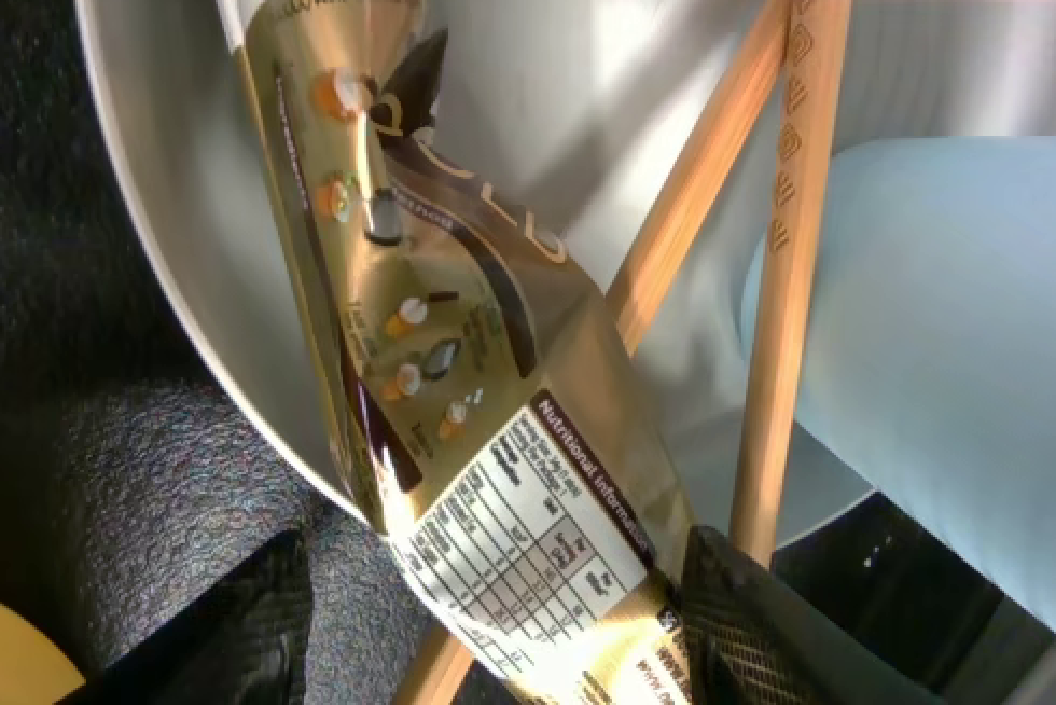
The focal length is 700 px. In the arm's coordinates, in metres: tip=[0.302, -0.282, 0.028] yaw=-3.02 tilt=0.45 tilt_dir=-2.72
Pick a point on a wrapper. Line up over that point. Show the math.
Wrapper: pixel (496, 447)
Where the gripper would land: (494, 565)
Gap right in the image ≈ -0.008 m
Gap up in the image ≈ 0.028 m
Image right, in the arm's axes = (cos(yaw), sin(yaw)) = (cos(-3.02), sin(-3.02)) = (-0.993, -0.121)
Image up, in the arm's axes = (-sin(yaw), cos(yaw)) = (0.121, -0.993)
Move = gap right · image right + gap up · image up = -0.008 · (-0.993, -0.121) + 0.028 · (0.121, -0.993) = (0.011, -0.027) m
Goal = tip + move = (0.302, -0.282) + (0.011, -0.027) = (0.313, -0.309) m
Length of the move = √(0.011² + (-0.027)²) = 0.029 m
Lined up before the move (within 0.02 m)? 0.029 ≥ 0.02, so no
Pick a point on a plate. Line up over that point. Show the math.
Plate: pixel (582, 65)
Where the gripper would land: (494, 565)
Gap right in the image ≈ 0.028 m
Gap up in the image ≈ 0.064 m
Image right, in the arm's axes = (cos(yaw), sin(yaw)) = (cos(-3.02), sin(-3.02)) = (-0.993, -0.121)
Image up, in the arm's axes = (-sin(yaw), cos(yaw)) = (0.121, -0.993)
Move = gap right · image right + gap up · image up = 0.028 · (-0.993, -0.121) + 0.064 · (0.121, -0.993) = (-0.020, -0.067) m
Goal = tip + move = (0.302, -0.282) + (-0.020, -0.067) = (0.282, -0.349) m
Length of the move = √((-0.020)² + (-0.067)²) = 0.070 m
Lined up before the move (within 0.02 m)? 0.070 ≥ 0.02, so no
